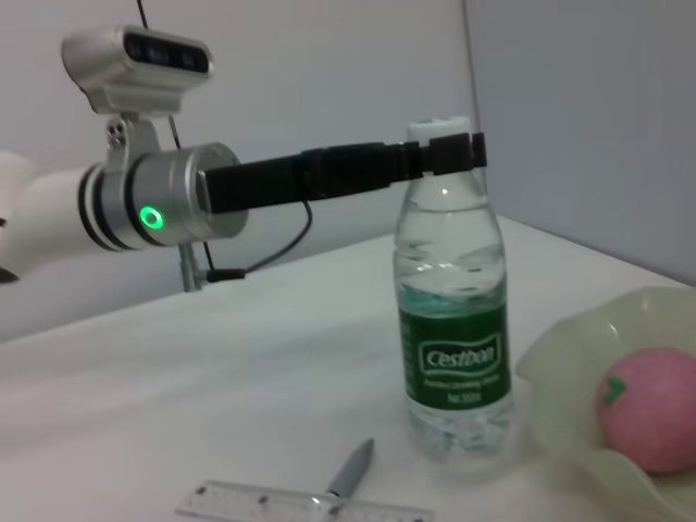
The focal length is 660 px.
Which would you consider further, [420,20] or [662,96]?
[420,20]

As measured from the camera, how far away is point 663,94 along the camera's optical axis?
20.82 inches

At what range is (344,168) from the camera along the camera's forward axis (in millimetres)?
307

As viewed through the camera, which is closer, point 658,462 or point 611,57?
point 658,462

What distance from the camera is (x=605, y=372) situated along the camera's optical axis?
40.5cm

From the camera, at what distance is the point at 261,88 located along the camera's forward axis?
729mm

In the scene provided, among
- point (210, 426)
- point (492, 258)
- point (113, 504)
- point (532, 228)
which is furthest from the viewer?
point (532, 228)

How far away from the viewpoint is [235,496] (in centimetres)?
39.4

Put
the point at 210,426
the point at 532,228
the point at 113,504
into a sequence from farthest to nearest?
the point at 532,228 > the point at 210,426 > the point at 113,504

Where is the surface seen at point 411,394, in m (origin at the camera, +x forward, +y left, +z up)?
(0.375, -0.032, -0.075)

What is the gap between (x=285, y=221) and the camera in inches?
31.07

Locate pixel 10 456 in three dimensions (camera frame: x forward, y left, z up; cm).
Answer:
(48.5, 25.2, -14.1)

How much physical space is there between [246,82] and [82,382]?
355 millimetres

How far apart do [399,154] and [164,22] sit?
18.70 inches

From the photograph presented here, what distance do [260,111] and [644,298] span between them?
0.466 metres

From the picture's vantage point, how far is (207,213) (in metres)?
0.338

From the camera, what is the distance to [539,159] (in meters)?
0.708

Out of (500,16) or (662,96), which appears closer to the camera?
(662,96)

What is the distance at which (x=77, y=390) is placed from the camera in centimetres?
56.4

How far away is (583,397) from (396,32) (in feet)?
1.669

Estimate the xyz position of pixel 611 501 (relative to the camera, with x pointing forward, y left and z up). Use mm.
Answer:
(342, -132, -123)

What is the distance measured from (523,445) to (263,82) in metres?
0.495

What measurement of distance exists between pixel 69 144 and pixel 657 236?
57.5cm
